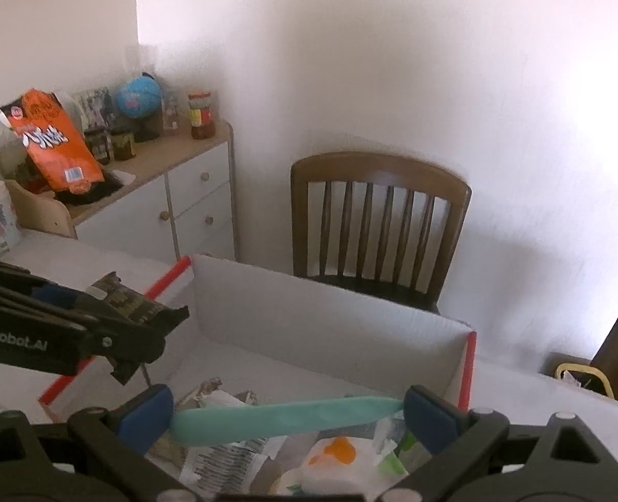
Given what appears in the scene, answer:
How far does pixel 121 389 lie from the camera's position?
28.8 centimetres

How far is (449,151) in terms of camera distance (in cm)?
90.7

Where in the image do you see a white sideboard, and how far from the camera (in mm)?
(192, 201), 979 mm

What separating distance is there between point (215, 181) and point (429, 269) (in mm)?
648

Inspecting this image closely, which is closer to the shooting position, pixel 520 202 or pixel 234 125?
pixel 520 202

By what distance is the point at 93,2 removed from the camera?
0.798 m

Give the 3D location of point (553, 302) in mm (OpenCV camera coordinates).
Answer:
(733, 130, 967)

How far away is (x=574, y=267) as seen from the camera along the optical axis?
894mm

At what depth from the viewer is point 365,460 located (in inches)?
8.70

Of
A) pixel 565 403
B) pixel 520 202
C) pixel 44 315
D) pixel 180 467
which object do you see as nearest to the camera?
pixel 44 315

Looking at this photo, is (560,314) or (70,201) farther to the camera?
(560,314)

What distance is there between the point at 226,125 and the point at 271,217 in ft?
1.057

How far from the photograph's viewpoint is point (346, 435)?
0.814 feet

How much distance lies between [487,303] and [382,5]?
87.7 cm

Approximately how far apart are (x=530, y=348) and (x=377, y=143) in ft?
2.645

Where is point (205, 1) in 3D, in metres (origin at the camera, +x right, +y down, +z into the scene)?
(-0.283, -0.734, 0.906)

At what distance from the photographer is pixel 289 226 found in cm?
119.5

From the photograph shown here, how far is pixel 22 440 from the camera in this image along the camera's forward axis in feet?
0.185
